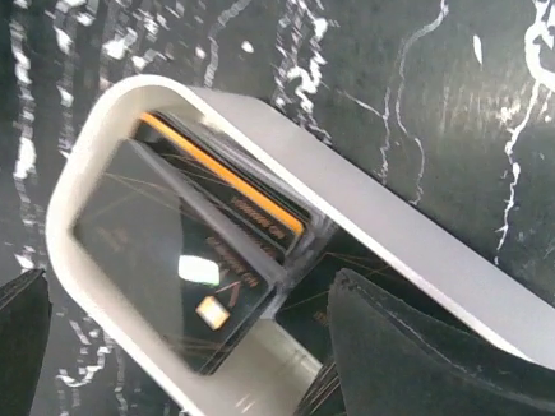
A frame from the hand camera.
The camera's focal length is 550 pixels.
Estimate the camera's range to the point at column 348, row 374. [inches] A rough figure will do. Answer: 5 in.
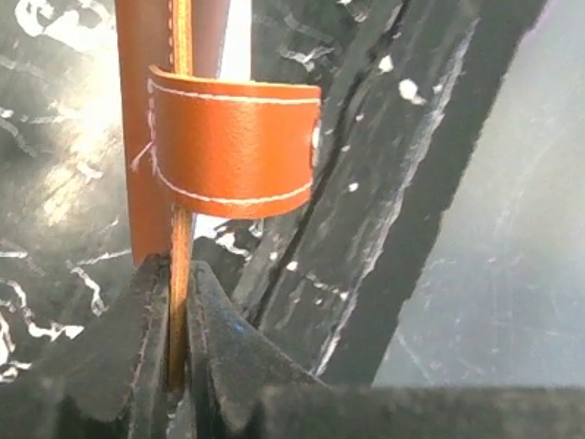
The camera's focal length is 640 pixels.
Estimate the camera's range to the point at column 333, row 171. [inches] A rough figure will do. Answer: 19 in.
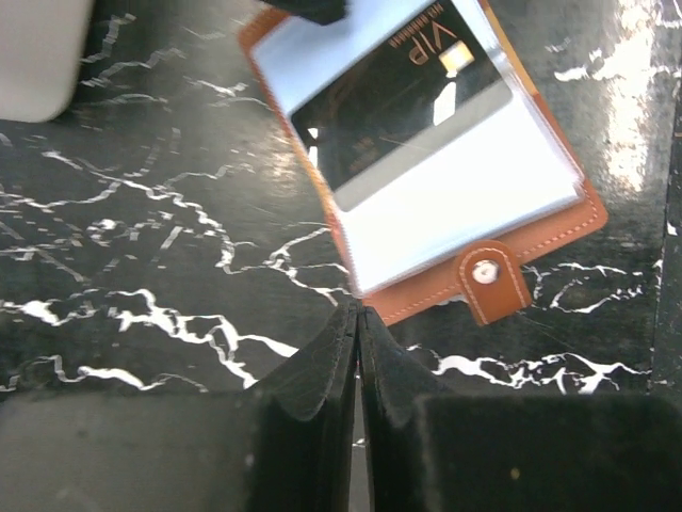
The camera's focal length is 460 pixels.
Estimate the camera's range to the point at column 565, row 121. [inches] A rough figure will do. Answer: 7 in.
